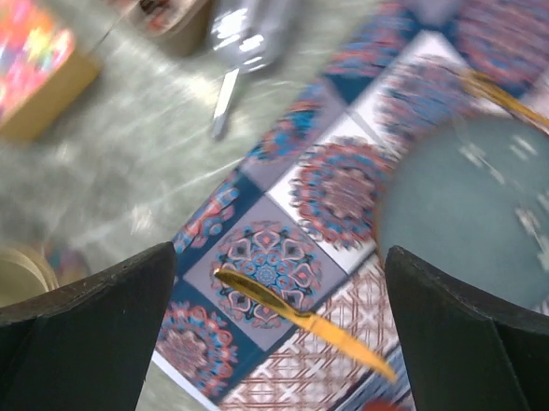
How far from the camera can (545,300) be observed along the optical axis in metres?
0.349

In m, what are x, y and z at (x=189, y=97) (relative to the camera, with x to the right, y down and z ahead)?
(-0.083, -0.105, 0.361)

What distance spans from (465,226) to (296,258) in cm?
17.3

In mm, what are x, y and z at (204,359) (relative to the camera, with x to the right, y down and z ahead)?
(-70, 156, 372)

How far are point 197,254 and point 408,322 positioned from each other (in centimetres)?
26.7

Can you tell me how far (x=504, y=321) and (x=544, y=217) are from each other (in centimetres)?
36.3

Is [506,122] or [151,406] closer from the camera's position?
[506,122]

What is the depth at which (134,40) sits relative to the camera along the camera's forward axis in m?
0.358

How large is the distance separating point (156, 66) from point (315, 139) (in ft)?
0.554

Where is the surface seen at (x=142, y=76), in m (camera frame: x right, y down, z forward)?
(-0.127, -0.124, 0.360)

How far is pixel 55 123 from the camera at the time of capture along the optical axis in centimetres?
36.1

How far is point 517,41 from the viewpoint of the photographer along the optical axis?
35.7 cm

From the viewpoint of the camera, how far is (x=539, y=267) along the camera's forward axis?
1.158 feet

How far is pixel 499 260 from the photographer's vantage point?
0.358m

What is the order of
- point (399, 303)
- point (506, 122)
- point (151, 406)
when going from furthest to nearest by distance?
1. point (151, 406)
2. point (506, 122)
3. point (399, 303)

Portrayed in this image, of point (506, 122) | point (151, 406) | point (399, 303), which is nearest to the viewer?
point (399, 303)

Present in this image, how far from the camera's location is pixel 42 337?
75 millimetres

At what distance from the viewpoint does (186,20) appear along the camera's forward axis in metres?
0.306

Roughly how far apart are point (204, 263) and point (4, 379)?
301mm

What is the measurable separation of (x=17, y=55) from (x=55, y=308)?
0.365m

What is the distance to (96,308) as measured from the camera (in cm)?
9.4

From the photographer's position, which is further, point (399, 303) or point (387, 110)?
point (387, 110)

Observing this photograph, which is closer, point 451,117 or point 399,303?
point 399,303
